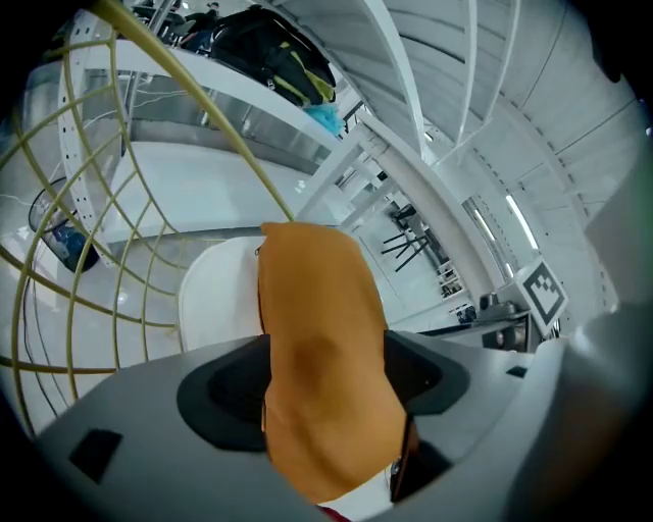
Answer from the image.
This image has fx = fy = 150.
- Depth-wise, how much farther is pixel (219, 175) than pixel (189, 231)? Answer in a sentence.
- The depth offset of pixel (219, 175) relative to pixel (189, 231) is 16.1 cm.
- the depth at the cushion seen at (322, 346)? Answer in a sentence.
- Seen from the camera, the cushion seen at (322, 346) lies at a depth of 12.8 cm.
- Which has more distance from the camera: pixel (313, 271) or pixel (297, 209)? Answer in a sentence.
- Of pixel (297, 209) and pixel (313, 271), the camera is farther from pixel (297, 209).
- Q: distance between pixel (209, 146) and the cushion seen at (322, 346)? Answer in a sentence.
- The Euclidean distance from pixel (209, 146) to the cushion seen at (322, 346) measures 120.0 cm.
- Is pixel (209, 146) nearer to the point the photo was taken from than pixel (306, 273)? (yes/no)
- No
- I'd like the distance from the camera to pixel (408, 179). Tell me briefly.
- Pixel (408, 179) sits 30.6 cm from the camera.
